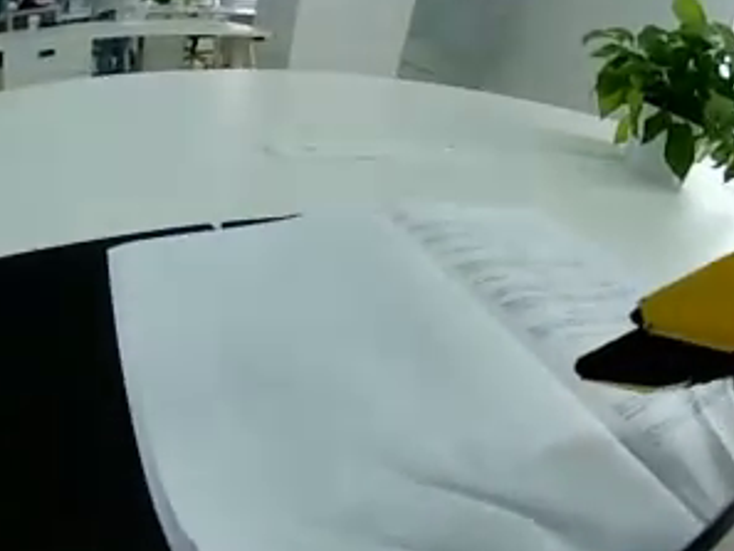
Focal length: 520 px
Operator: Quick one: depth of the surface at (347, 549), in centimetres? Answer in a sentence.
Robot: The surface at (347, 549) appears at a camera distance of 14.8 cm.
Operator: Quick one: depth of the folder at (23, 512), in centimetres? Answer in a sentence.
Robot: The folder at (23, 512) appears at a camera distance of 13.7 cm.
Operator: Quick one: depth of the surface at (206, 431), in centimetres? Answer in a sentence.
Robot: The surface at (206, 431) appears at a camera distance of 18.5 cm.
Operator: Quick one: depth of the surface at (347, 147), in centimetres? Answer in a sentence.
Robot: The surface at (347, 147) appears at a camera distance of 56.0 cm.
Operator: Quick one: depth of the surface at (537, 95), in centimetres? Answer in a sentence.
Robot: The surface at (537, 95) appears at a camera distance of 287.1 cm.
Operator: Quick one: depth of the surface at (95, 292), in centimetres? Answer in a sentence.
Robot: The surface at (95, 292) appears at a camera distance of 25.6 cm.
